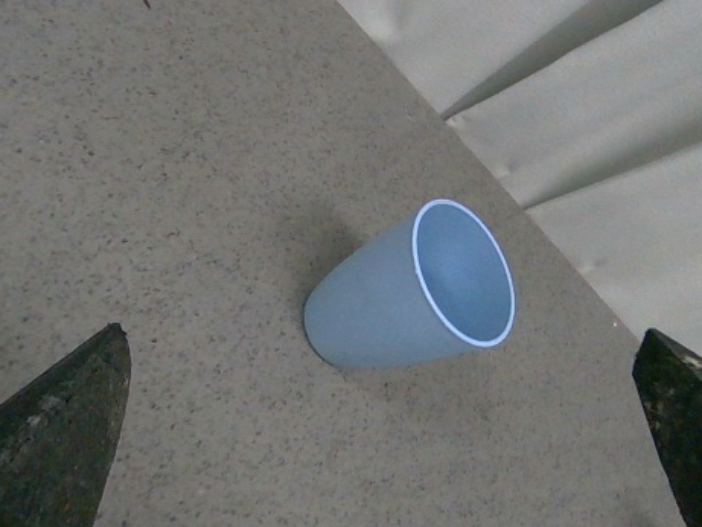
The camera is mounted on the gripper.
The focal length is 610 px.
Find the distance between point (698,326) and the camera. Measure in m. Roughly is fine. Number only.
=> 0.65
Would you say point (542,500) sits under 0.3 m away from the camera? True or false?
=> false
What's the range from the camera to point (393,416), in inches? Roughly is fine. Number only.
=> 15
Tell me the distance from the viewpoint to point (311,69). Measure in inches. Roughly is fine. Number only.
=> 18
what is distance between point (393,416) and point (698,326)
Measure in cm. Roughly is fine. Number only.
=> 43
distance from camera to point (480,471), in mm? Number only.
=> 428
